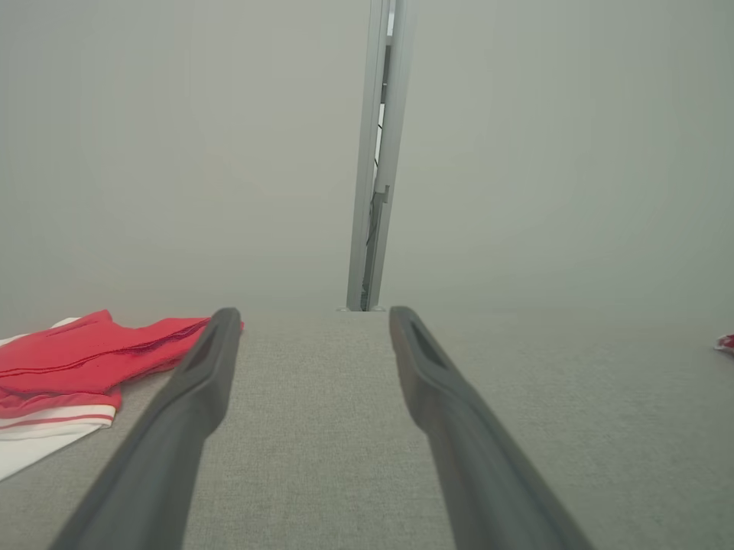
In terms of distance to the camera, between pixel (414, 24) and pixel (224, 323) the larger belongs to pixel (414, 24).
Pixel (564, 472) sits 273 millimetres from the camera.
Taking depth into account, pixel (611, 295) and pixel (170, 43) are 1001 millimetres apart.
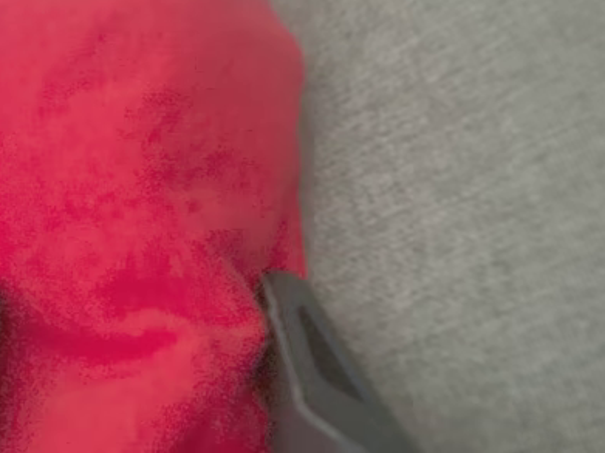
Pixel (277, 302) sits 95 millimetres from the camera.
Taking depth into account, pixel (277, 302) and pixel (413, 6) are 46 millimetres apart.
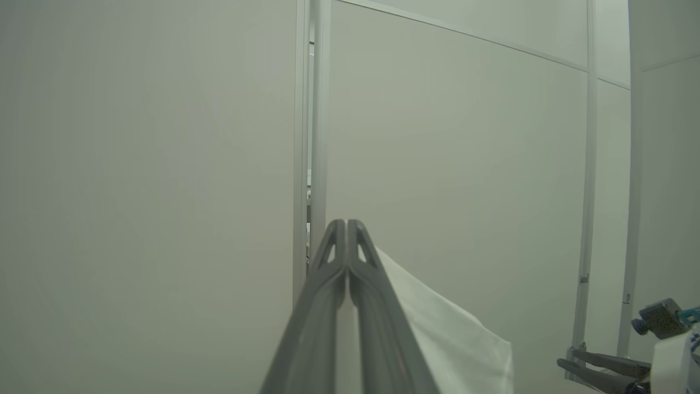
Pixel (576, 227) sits 800 millimetres from the camera.
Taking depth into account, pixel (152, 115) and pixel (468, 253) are 781 millimetres apart.
